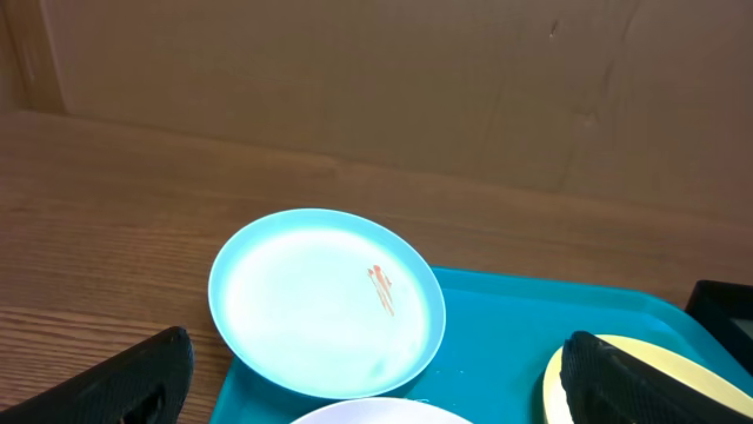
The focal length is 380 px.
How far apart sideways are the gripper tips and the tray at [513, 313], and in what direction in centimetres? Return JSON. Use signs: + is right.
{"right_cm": 12.7}
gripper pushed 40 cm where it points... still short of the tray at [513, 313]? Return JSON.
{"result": false}
